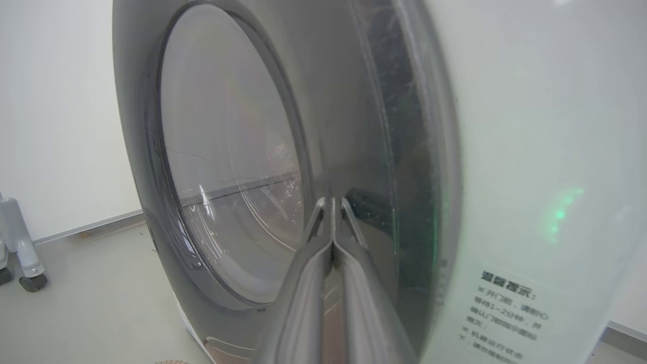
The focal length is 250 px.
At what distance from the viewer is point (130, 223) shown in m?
1.06

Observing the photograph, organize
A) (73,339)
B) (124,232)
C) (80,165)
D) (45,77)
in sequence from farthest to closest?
(124,232) > (80,165) > (45,77) > (73,339)

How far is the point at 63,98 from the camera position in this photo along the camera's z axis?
789mm

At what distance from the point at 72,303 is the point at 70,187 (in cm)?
43.7

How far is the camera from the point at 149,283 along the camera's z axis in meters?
0.73

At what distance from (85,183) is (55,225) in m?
0.17

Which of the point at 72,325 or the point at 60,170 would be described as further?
the point at 60,170

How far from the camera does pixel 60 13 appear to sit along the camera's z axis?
0.72 meters

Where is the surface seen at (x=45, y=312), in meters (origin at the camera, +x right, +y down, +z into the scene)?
(-0.727, 0.304, 0.613)

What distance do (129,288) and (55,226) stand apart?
0.42 meters

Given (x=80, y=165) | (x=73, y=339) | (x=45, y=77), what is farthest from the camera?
(x=80, y=165)

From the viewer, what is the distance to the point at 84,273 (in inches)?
30.07

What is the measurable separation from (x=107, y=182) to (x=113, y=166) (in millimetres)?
68

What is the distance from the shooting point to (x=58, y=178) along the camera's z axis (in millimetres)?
819

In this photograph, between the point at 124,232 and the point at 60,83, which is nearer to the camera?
the point at 60,83

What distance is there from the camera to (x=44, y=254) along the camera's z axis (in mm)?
846

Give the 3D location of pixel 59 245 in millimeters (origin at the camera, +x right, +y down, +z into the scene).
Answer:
(-995, 182, 905)

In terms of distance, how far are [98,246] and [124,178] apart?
0.28 metres

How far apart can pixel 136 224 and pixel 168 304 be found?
1.963ft

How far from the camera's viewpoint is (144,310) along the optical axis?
2.087 feet

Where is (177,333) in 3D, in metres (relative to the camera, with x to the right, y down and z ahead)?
(-0.339, 0.321, 0.574)

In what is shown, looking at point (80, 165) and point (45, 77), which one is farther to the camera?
point (80, 165)

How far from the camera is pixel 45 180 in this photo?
0.79 metres
